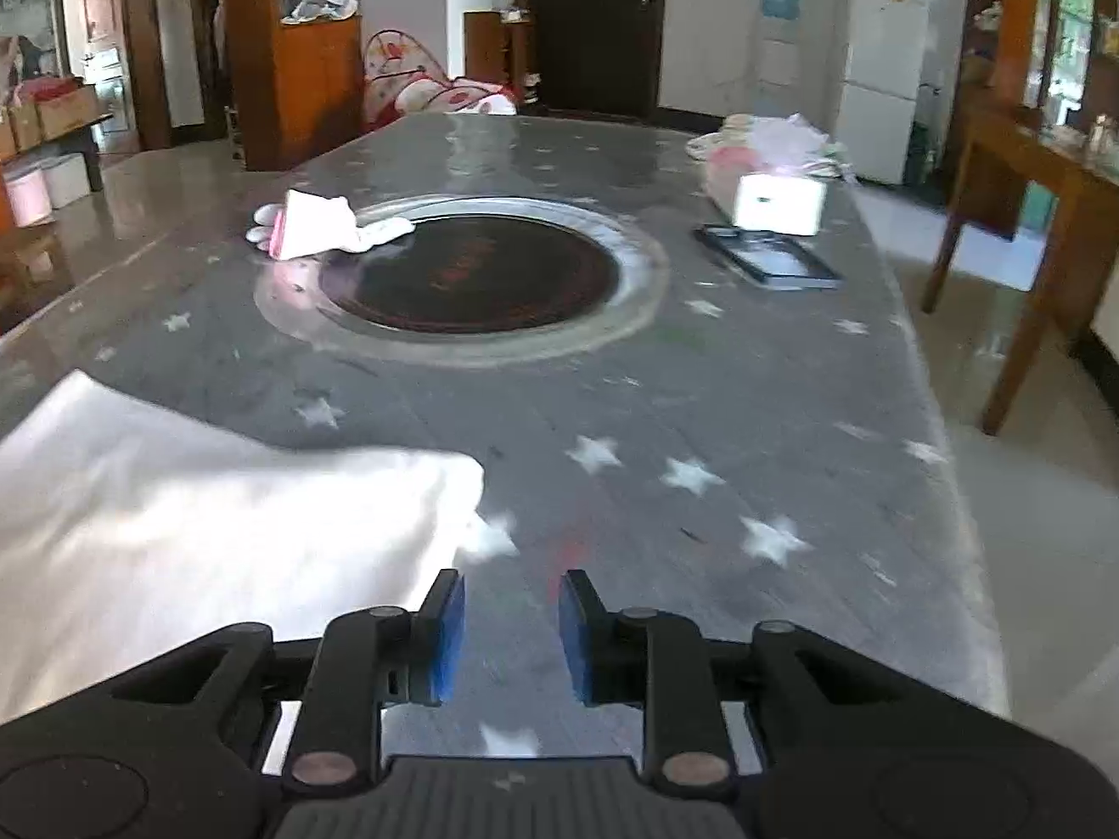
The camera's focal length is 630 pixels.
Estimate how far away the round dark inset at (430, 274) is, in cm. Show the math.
Real size: about 22.8 cm
Opposite edges: (320, 274), (617, 274)
Size in pixels = 617 - 320 = 297 px
Distance = focal length * real size / size in pixels = 630 * 22.8 / 297 = 48.4 cm
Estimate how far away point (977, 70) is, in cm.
265.6
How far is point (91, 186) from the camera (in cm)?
319.8
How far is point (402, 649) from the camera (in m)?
0.094
